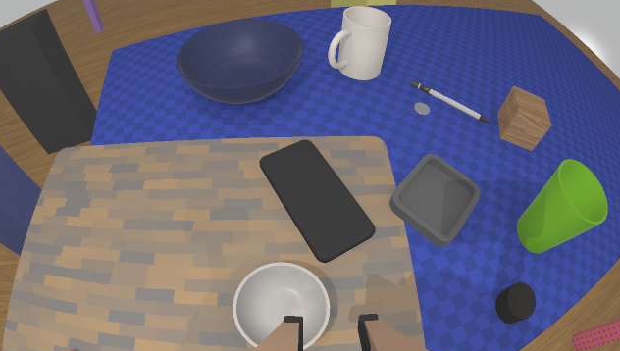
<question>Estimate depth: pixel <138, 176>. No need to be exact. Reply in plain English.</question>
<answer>Seen from the camera, pixel <138, 176> lies at a depth of 35 cm.</answer>
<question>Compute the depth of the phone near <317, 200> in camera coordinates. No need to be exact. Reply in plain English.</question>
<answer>Relative to the camera, the phone near <317, 200> sits at a depth of 33 cm.</answer>
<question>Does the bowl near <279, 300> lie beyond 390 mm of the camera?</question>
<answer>no</answer>
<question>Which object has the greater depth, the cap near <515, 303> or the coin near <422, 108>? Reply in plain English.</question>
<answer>Between the cap near <515, 303> and the coin near <422, 108>, the one lying at greater depth is the coin.</answer>
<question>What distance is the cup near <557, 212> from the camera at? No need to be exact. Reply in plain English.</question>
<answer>The camera is separated from the cup near <557, 212> by 25 cm.</answer>
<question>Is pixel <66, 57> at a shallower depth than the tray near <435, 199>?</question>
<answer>no</answer>
